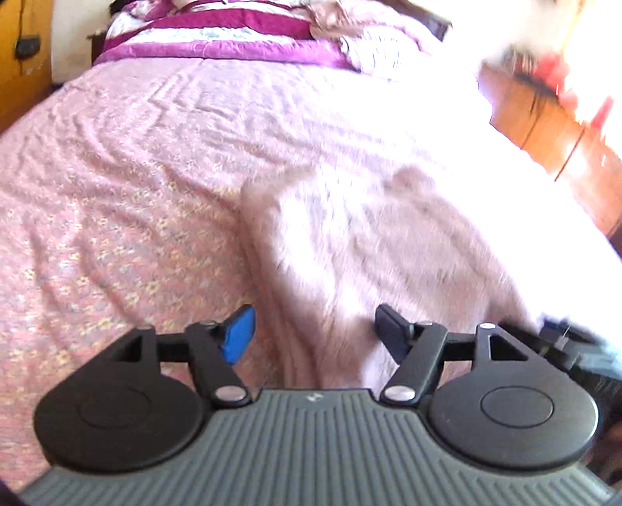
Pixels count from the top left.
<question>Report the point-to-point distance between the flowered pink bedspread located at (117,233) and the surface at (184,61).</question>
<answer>Around 898 mm.</answer>
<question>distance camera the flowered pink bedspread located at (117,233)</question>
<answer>About 216 mm.</answer>
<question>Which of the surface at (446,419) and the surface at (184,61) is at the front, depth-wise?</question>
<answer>The surface at (446,419), by the look of it.</answer>
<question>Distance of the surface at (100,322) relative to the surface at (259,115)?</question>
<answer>Around 433 mm, point to point.</answer>
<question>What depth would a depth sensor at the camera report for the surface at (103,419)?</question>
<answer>It's about 41 mm away.</answer>
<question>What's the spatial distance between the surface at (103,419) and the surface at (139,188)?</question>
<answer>Just about 278 mm.</answer>
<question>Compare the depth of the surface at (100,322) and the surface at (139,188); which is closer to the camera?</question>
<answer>Going with the surface at (100,322).</answer>
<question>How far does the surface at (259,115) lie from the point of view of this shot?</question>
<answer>About 481 mm.</answer>
